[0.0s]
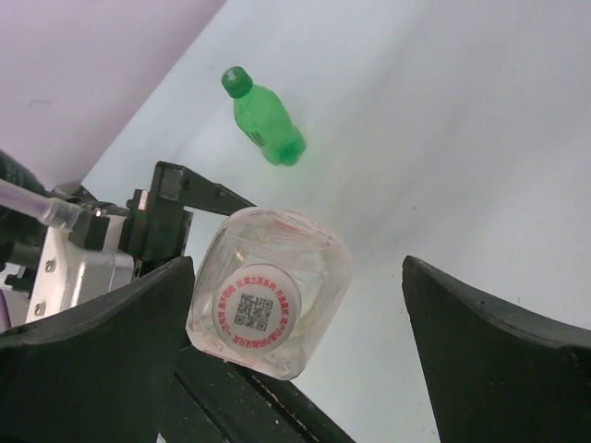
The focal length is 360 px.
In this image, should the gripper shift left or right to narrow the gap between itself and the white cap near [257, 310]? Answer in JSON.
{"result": "left"}
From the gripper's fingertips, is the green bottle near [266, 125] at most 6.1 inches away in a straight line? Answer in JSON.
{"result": false}
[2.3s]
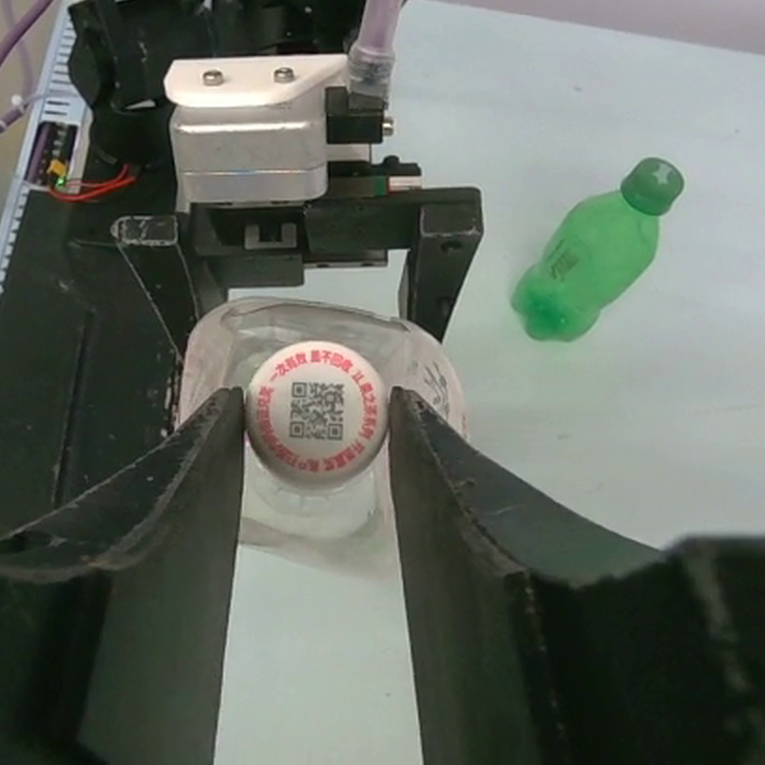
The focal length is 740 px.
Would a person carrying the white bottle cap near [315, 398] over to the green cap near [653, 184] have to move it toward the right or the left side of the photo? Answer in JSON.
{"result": "right"}
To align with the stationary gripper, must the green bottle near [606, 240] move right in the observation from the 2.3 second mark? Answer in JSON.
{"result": false}
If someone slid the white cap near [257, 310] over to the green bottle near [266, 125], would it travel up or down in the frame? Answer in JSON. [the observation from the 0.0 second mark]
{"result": "up"}
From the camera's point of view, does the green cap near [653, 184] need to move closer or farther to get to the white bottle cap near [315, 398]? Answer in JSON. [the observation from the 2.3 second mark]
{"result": "closer"}
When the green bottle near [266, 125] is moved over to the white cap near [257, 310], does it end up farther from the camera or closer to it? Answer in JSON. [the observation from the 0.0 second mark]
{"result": "closer"}
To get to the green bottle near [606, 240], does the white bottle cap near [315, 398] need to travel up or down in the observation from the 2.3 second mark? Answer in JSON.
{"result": "up"}
